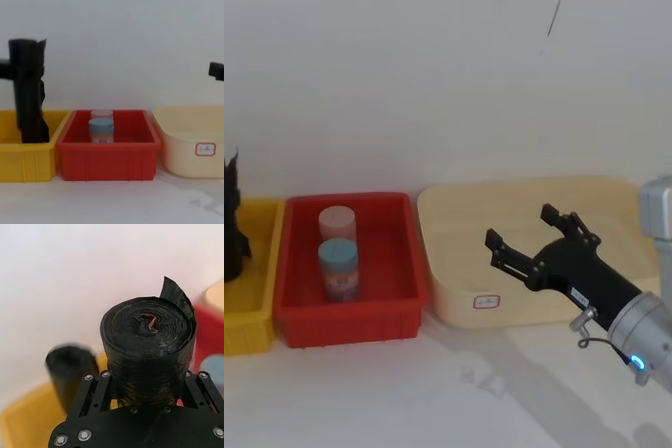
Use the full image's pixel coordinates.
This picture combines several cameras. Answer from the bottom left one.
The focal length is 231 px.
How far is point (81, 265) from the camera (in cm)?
28.0
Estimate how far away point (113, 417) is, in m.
0.117
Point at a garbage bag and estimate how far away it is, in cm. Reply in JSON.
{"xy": [147, 341], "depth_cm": 11.6}
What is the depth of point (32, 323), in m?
0.270
